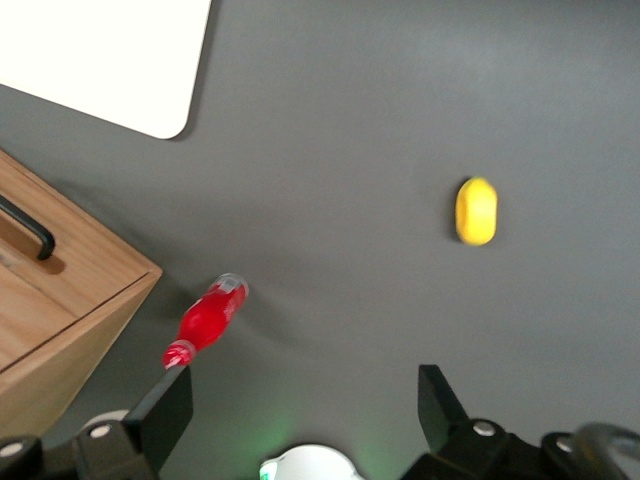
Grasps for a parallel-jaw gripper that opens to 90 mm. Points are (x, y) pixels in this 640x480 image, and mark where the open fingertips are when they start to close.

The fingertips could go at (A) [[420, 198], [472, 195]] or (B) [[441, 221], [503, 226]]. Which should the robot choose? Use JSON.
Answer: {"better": "B", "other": "finger_hits_object"}

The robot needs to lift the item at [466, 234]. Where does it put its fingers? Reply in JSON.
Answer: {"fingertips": [[450, 211], [497, 210]]}

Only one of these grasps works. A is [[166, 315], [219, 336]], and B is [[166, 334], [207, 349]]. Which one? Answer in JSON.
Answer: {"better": "B", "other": "misses"}

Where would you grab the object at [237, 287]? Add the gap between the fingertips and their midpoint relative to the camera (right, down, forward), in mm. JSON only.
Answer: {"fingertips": [[162, 329], [214, 351]], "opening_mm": 62, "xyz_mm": [-152, 112, 428]}

